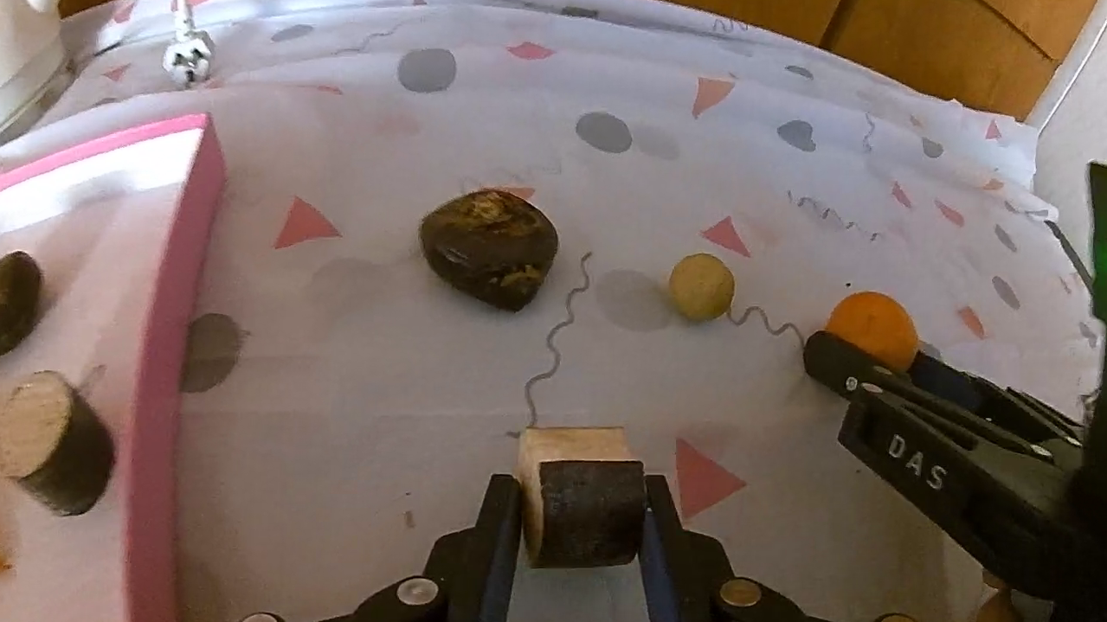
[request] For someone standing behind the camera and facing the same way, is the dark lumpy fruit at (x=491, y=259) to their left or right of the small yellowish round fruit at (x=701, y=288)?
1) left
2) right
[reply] 1)
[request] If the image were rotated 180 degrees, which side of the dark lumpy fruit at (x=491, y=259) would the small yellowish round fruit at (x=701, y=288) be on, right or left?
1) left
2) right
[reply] 1)
